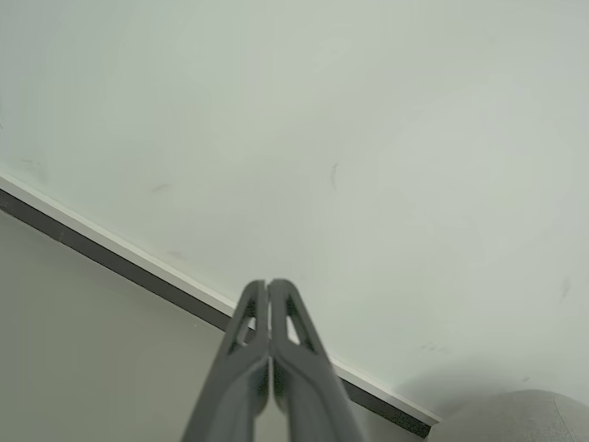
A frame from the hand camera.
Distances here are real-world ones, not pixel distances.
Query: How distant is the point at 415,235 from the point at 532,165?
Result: 18.3 centimetres.
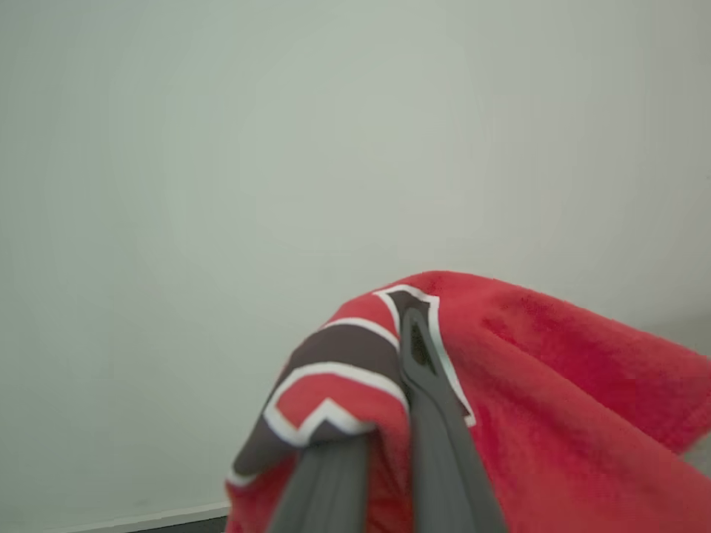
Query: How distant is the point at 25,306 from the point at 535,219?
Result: 85.3 centimetres.
